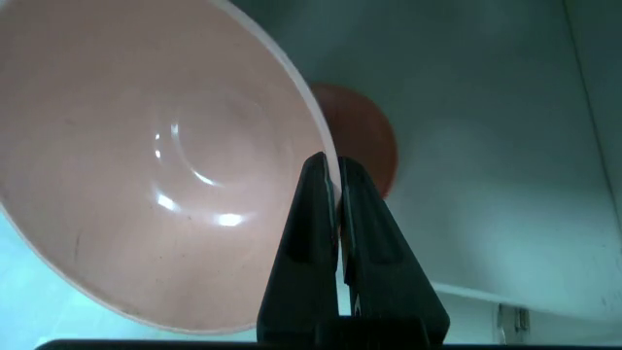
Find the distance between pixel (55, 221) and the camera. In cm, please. 16.0 cm
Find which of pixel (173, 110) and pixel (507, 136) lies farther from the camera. pixel (507, 136)
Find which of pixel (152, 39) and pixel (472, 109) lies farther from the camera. pixel (472, 109)
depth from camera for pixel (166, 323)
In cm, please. 15.4 cm
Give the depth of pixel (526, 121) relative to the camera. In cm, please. 27.0 cm
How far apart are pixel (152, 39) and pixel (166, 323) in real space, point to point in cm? 13.6 cm
